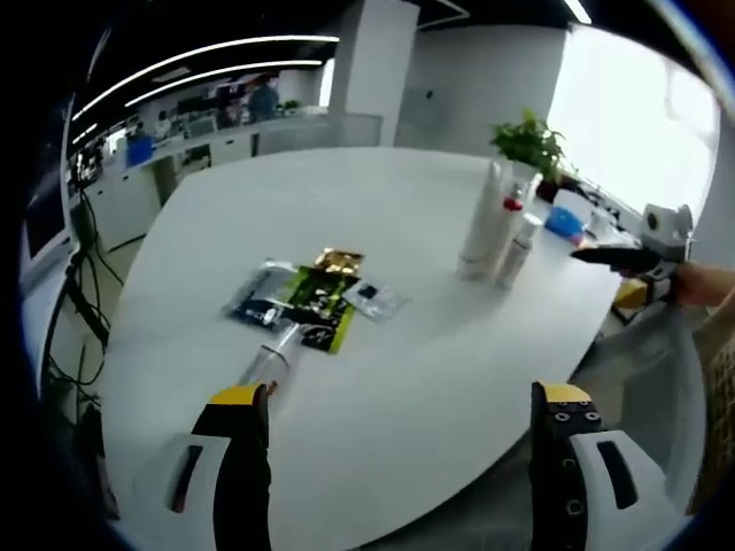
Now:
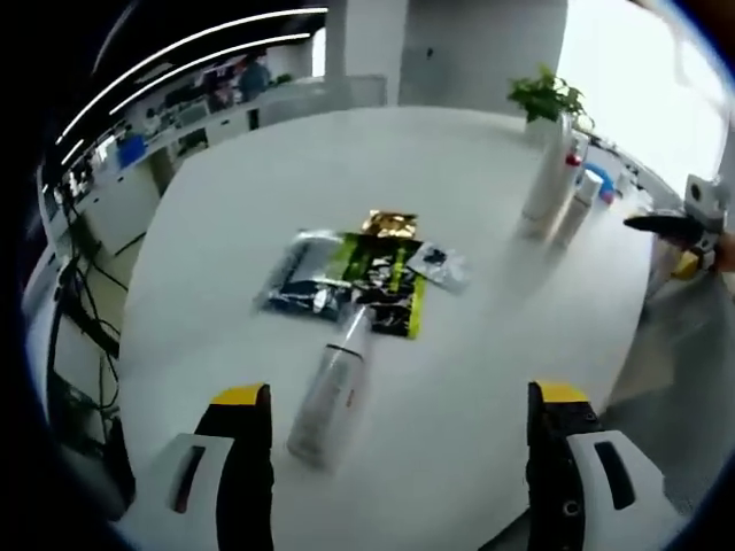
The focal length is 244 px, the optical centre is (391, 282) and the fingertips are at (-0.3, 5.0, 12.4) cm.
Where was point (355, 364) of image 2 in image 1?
[280, 367]
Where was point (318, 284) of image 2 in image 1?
[270, 303]
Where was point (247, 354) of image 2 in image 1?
[210, 349]
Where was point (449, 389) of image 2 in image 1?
[355, 398]
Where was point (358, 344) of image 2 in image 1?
[287, 353]
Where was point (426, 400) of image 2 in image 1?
[334, 403]
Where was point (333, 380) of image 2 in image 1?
[260, 373]
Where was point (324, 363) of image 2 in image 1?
[256, 363]
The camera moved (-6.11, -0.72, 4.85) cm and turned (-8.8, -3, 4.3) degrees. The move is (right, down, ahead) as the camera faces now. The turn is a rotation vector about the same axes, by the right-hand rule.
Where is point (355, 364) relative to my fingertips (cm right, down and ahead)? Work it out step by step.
In image 1: (280, 367)
Lens distortion: too large to triangulate
Depth ≈ 16.1 cm
Right of the camera ≈ -2.5 cm
Down from the camera ≈ 5.7 cm
From the fingertips = (right, down, depth) − fingertips = (-2.5, 5.7, 16.1) − (-0.3, 5.0, 12.4) = (-2.2, 0.7, 3.7) cm
Would the fingertips close on that exact spot? no
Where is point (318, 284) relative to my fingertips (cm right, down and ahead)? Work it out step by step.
In image 1: (270, 303)
Lens distortion: too large to triangulate
Depth ≈ 23.0 cm
Right of the camera ≈ -7.1 cm
Down from the camera ≈ 0.1 cm
From the fingertips = (right, down, depth) − fingertips = (-7.1, 0.1, 23.0) − (-0.3, 5.0, 12.4) = (-6.8, -4.9, 10.6) cm
Would the fingertips close on that exact spot? no
